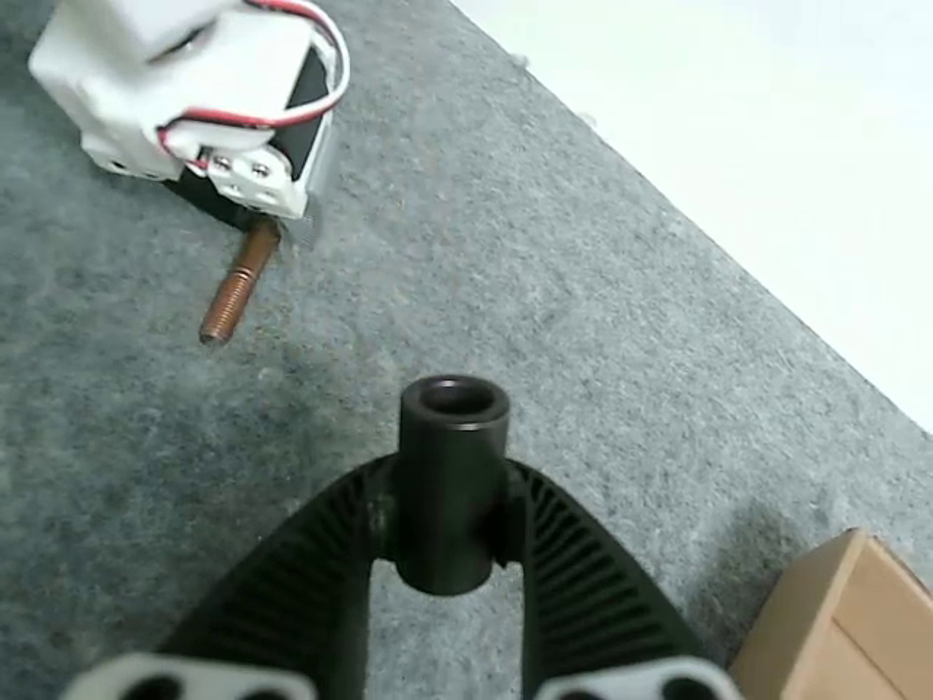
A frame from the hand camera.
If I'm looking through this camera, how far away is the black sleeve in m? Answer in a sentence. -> The estimated depth of the black sleeve from the camera is 0.114 meters.
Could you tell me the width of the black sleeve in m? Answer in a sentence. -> A grasp on the black sleeve requires a jaw opening of about 0.021 meters.
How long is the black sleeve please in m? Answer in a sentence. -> The longest side of the black sleeve is approximately 0.041 meters.
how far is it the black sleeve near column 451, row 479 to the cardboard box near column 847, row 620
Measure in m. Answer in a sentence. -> The distance from the black sleeve to the cardboard box is 0.236 meters.
